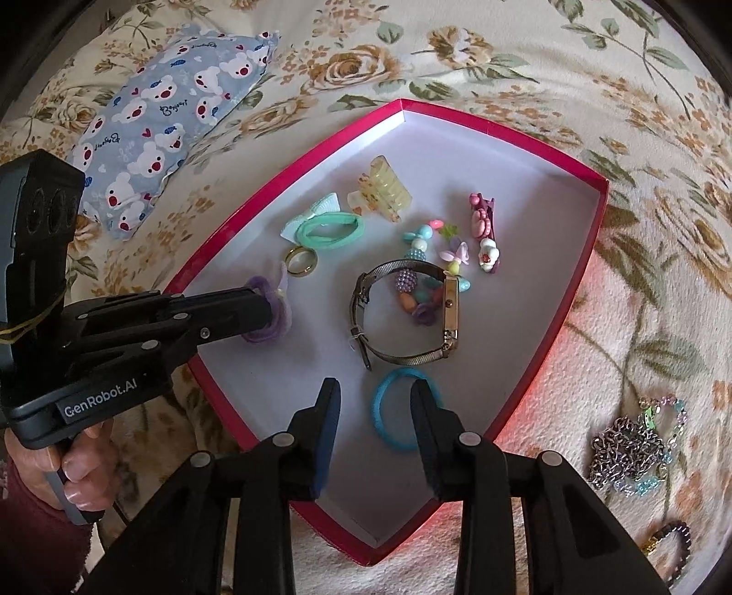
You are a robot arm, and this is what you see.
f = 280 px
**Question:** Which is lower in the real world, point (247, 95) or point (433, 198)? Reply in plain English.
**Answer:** The one that's lower is point (433, 198).

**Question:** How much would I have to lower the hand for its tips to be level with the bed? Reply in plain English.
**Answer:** To bring its tips level with the bed, the hand must descend 1.7 centimeters.

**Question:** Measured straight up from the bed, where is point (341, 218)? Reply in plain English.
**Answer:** Measured up from the bed, point (341, 218) is at 1.6 centimeters.

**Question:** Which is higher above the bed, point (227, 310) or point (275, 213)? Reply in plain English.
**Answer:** Of point (227, 310) and point (275, 213), point (227, 310) is higher.

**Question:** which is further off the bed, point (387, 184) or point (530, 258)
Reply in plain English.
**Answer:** Of point (387, 184) and point (530, 258), point (387, 184) is higher.

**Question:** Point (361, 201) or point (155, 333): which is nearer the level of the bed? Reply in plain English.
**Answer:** The one that's lower is point (361, 201).

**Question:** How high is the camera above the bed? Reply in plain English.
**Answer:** The camera is 14.5 centimeters above the bed.

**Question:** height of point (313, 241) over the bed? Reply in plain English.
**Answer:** Point (313, 241) is 2.1 centimeters above the bed.

